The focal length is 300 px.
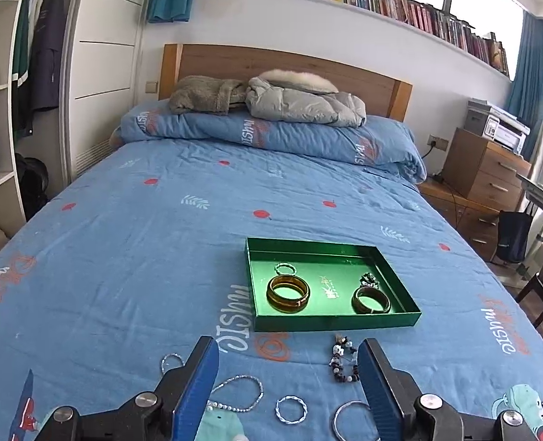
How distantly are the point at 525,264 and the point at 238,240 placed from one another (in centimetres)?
210.5

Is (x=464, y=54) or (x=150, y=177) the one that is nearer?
(x=150, y=177)

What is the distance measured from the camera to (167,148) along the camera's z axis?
1.216 meters

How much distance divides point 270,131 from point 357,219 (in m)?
0.690

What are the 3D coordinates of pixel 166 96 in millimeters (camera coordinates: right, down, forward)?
(-670, -810, 1698)

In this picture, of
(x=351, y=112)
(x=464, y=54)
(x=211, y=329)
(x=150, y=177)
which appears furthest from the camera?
(x=464, y=54)

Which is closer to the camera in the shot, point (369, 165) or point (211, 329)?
point (211, 329)

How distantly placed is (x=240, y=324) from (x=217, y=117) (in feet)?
3.707

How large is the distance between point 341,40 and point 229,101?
0.889 meters

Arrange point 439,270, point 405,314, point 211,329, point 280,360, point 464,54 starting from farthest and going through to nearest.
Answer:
point 464,54 → point 439,270 → point 405,314 → point 211,329 → point 280,360

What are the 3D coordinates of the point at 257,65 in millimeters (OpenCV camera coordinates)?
(-95, -956, 1636)

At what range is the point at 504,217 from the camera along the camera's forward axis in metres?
1.509

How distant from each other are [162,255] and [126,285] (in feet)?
0.355

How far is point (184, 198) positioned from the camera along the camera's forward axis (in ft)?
2.610

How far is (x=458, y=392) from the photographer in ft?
1.128

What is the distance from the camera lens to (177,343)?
1.247 ft

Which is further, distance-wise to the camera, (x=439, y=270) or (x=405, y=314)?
(x=439, y=270)

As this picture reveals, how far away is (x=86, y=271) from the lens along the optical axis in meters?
0.482

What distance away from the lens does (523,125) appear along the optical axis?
4.638ft

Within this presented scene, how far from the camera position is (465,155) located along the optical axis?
1.668 m

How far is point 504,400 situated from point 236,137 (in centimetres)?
135.9

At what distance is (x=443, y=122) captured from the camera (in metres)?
1.777

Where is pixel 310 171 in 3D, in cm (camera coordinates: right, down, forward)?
(15.5, -20.2, 118.1)
